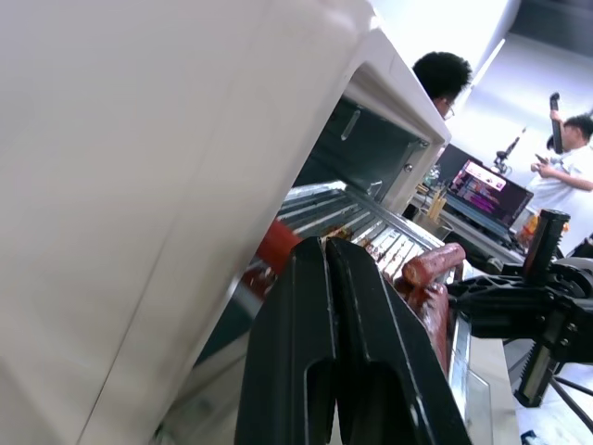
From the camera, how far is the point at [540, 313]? 21.7 cm
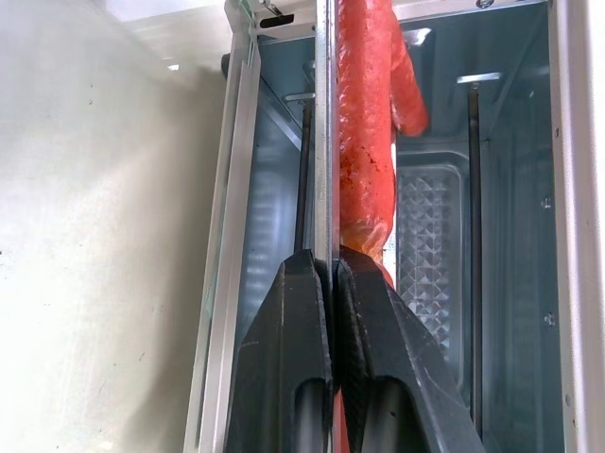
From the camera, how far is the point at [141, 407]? 20.2 cm
